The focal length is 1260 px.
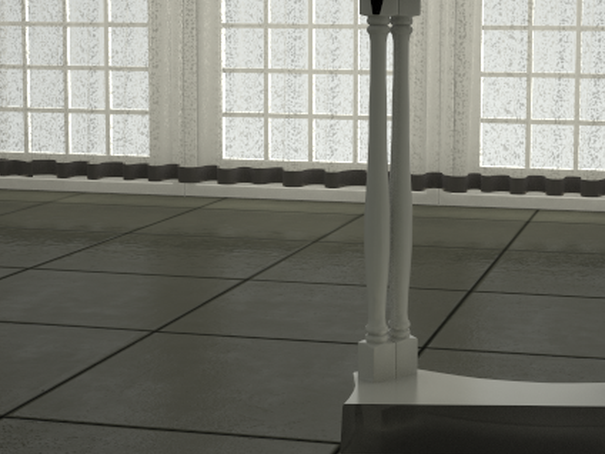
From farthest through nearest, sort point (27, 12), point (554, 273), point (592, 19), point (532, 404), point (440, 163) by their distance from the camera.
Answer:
point (27, 12) > point (440, 163) > point (592, 19) > point (554, 273) > point (532, 404)

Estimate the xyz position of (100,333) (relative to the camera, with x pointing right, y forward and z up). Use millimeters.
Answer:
(-424, 2731, -223)

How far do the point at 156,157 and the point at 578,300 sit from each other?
201 centimetres

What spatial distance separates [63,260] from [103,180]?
1470 millimetres

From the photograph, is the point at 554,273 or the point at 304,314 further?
the point at 554,273

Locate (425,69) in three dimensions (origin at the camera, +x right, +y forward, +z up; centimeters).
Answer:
(42, 424, 54)

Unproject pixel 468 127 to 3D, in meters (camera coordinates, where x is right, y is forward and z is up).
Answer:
(0.56, 4.23, 0.34)

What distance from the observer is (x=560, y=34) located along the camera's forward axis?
4.08 metres

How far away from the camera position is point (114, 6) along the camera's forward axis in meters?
4.62

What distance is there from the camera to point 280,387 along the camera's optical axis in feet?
7.56

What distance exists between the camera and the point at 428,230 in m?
4.07

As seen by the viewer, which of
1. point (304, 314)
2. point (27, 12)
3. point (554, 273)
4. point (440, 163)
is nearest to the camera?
point (304, 314)

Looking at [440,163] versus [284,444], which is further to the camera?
[440,163]

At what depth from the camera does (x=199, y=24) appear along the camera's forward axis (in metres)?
4.46

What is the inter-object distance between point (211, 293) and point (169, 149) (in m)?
1.59

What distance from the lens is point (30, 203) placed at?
4748 mm

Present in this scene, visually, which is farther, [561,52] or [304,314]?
[561,52]

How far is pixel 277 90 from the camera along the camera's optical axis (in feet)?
14.7

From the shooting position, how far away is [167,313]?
2.91m

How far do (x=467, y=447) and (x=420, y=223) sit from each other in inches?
109

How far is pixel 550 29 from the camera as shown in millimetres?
4171

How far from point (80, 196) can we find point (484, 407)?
3550 millimetres

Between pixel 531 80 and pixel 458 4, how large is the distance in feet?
1.15
